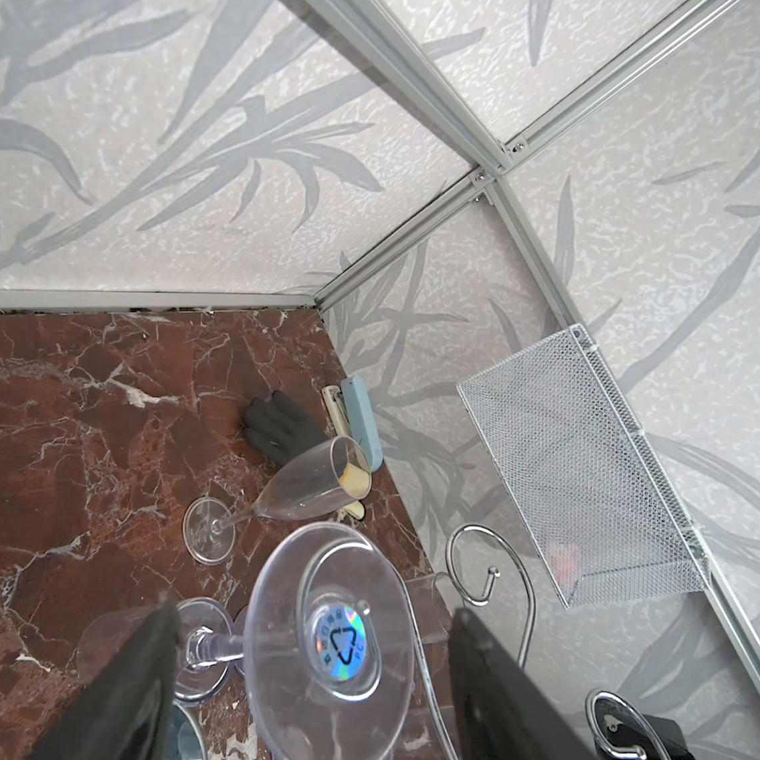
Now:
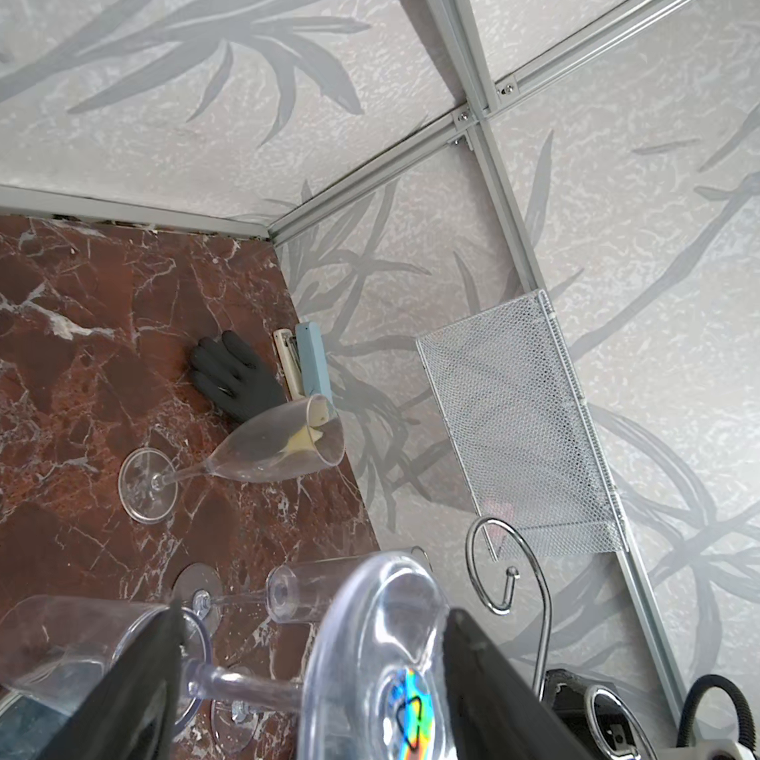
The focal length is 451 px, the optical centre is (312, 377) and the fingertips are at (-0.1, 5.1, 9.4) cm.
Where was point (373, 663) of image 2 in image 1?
[310, 599]
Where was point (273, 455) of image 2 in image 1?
[309, 495]
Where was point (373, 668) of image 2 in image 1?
[309, 602]
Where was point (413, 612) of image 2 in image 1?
[352, 569]
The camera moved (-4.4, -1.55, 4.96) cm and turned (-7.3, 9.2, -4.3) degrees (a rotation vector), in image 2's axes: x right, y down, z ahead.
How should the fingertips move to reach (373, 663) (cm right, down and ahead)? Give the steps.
Match in image 1: (310, 599)
Lens distortion: small
Without the rotation = (310, 599) rotated by (7.3, -9.2, 4.3) degrees = (225, 531)
Disparity in x = 225 − 373 = -148 px
Pixels from centre = 225 − 312 = -87 px
Depth = (focal length × move right − pixels from centre × move ahead) ÷ disparity = (451 × (-4.4) − (-87) × 4.96) ÷ (-148) = (-1984.4 − (-431.52)) ÷ (-148) = -1552.88 ÷ (-148) = 10.5 cm
Right of the camera ≈ 1.4 cm
Down from the camera ≈ 6.2 cm
Offset = (right, down, depth) − fingertips = (1.4, 6.2, 10.5) − (-0.1, 5.1, 9.4) = (1.5, 1.1, 1.1) cm
Would the fingertips close on that exact spot? maybe
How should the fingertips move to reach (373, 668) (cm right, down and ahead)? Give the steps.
Match in image 1: (309, 602)
Lens distortion: small
Without the rotation = (309, 602) rotated by (7.3, -9.2, 4.3) degrees = (224, 534)
Disparity in x = 224 − 373 = -149 px
Pixels from centre = 224 − 312 = -88 px
Depth = (focal length × move right − pixels from centre × move ahead) ÷ disparity = (451 × (-4.4) − (-88) × 4.96) ÷ (-149) = (-1984.4 − (-436.48)) ÷ (-149) = -1547.92 ÷ (-149) = 10.4 cm
Right of the camera ≈ 1.4 cm
Down from the camera ≈ 6.3 cm
Offset = (right, down, depth) − fingertips = (1.4, 6.3, 10.4) − (-0.1, 5.1, 9.4) = (1.5, 1.2, 1.0) cm
Would the fingertips close on that exact spot? maybe
